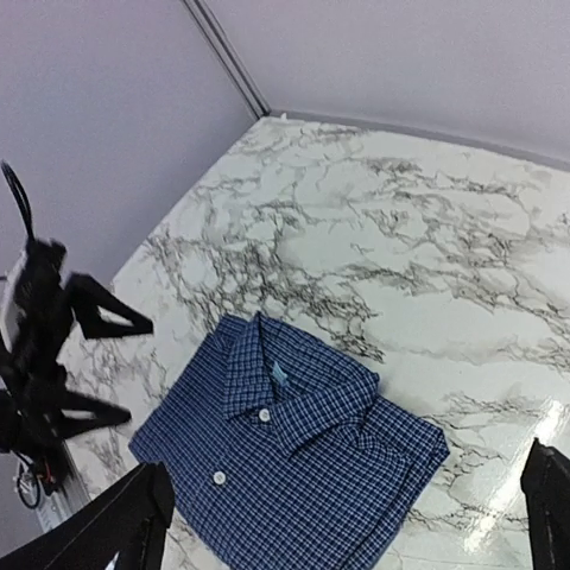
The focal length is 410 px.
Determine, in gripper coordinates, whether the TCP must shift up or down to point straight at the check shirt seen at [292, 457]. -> down
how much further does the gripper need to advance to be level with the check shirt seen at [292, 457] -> approximately 0.179 meters
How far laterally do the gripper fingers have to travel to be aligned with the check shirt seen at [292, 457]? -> left 0.039 meters
